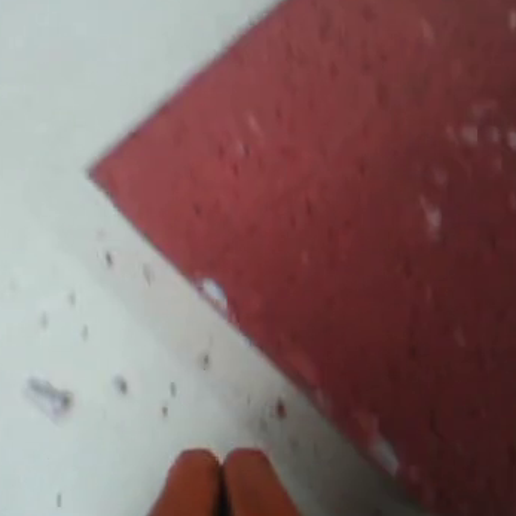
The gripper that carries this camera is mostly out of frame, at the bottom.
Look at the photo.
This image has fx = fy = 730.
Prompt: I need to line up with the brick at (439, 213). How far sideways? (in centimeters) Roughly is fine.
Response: Approximately 5 centimeters to the right.

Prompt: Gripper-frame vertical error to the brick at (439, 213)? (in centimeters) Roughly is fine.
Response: It's 4 centimeters up.

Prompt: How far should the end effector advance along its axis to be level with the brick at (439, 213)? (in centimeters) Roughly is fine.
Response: Estimated 5 centimeters.

